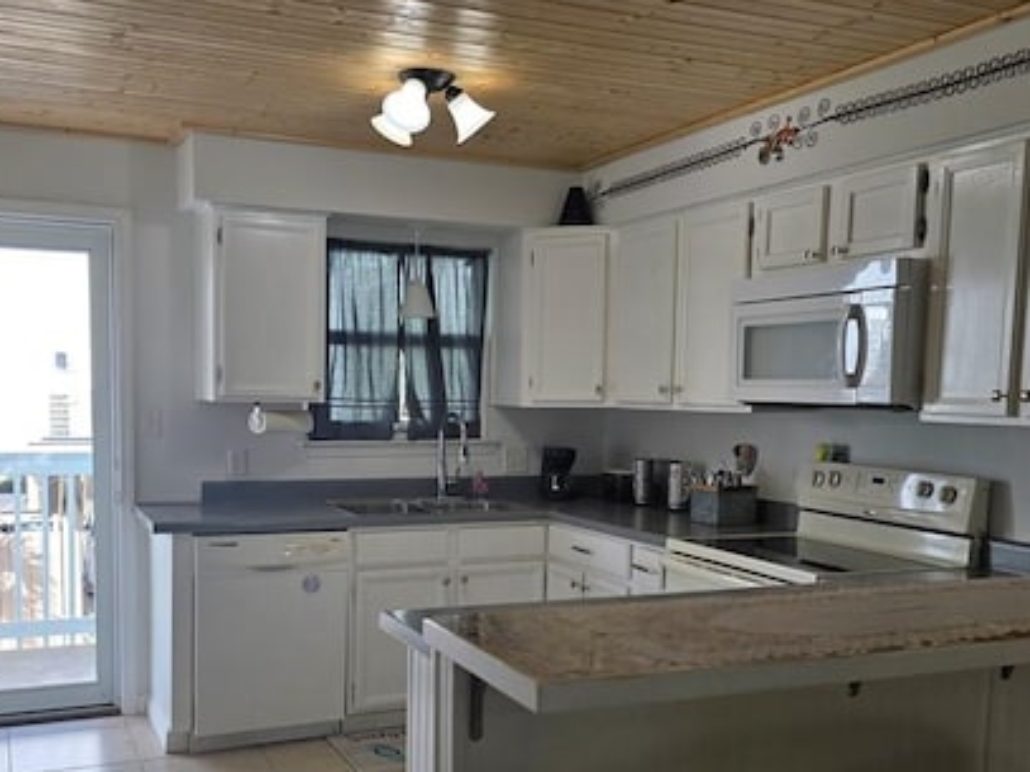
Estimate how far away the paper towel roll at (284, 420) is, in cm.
438.3
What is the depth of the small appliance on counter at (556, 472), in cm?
486.3
